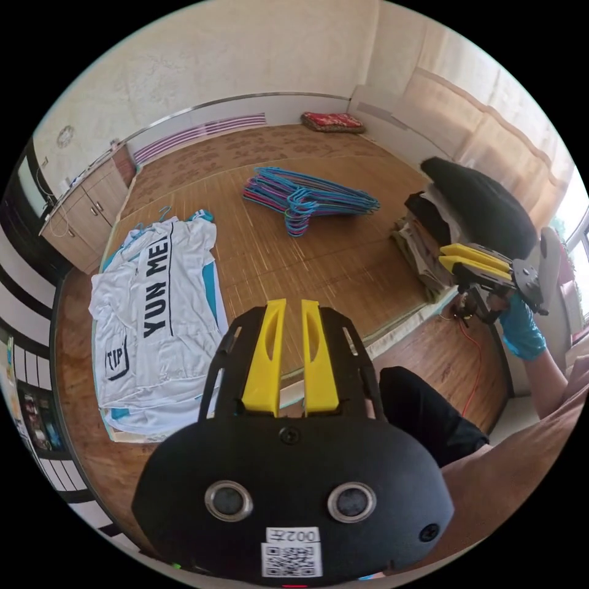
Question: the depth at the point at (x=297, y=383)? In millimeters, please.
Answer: The camera is 348 mm from the point at (x=297, y=383).

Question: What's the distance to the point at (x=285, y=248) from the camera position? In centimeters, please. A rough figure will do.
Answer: That's 53 cm.

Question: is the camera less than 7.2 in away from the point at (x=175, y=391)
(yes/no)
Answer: no

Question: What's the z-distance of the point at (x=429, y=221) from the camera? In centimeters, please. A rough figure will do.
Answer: It's about 39 cm away.

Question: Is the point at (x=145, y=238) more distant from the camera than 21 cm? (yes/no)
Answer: yes

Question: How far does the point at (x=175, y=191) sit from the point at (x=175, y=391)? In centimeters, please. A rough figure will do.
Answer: Roughly 93 cm in a straight line.

